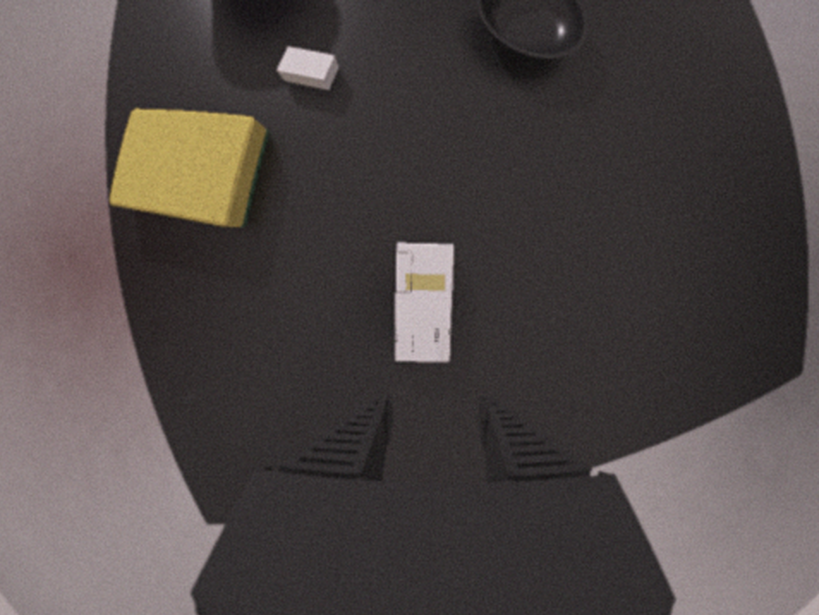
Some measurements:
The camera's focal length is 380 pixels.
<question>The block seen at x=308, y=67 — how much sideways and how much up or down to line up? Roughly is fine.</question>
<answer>The sideways and vertical offset from the gripper's axis to the block seen at x=308, y=67 is 0.09 m left and 0.17 m up.</answer>
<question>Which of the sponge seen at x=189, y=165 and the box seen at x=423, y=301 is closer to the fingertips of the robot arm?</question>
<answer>Of the sponge seen at x=189, y=165 and the box seen at x=423, y=301, the one closer to the gripper's fingertips is the box.</answer>
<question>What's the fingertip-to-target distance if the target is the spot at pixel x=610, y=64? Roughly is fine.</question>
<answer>The spot at pixel x=610, y=64 sits 0.30 m from the gripper's fingertips.</answer>
